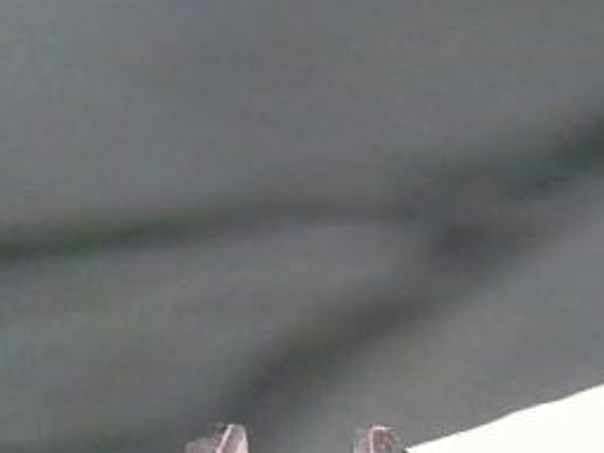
Looking through the camera, the surface at (456, 244) is about 240 millimetres away.
The direct distance between the surface at (267, 359) and the surface at (270, 116) works out to 60 millimetres.
The estimated depth of the surface at (180, 385) from the camera is 224 millimetres.
